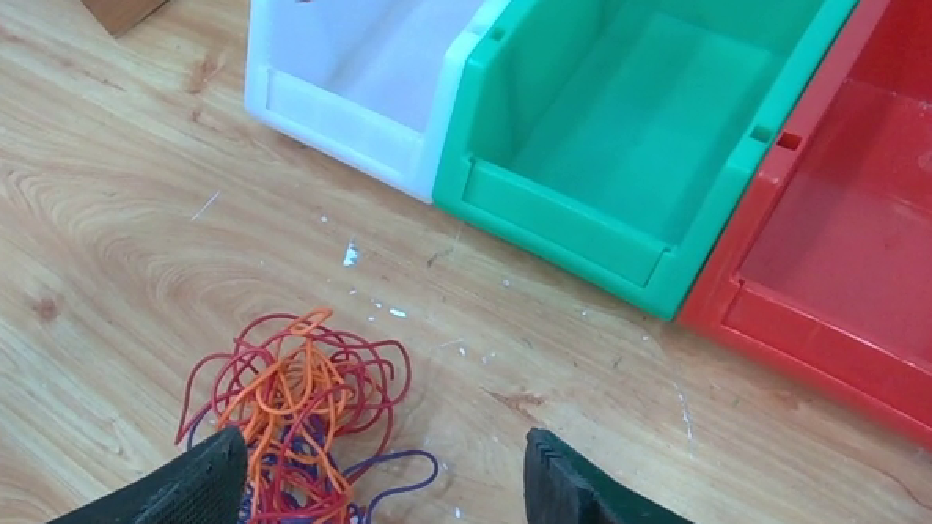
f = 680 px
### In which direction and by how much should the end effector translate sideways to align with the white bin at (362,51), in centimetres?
left 2.5 centimetres

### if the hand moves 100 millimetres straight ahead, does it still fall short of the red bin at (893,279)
yes

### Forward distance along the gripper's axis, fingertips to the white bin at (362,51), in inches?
12.0 inches

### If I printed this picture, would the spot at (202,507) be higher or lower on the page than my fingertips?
lower

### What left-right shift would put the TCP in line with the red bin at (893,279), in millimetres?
right 215 millimetres

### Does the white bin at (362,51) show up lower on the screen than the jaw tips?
no

